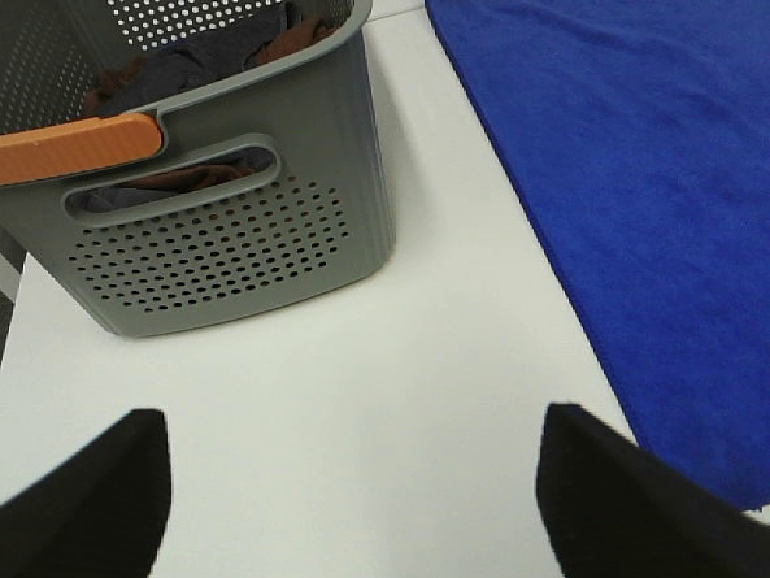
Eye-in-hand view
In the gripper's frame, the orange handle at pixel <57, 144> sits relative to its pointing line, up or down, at 2.4 centimeters up.
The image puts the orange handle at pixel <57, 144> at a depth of 31.4 centimeters.
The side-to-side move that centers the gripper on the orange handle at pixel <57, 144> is 14.0 centimeters left.
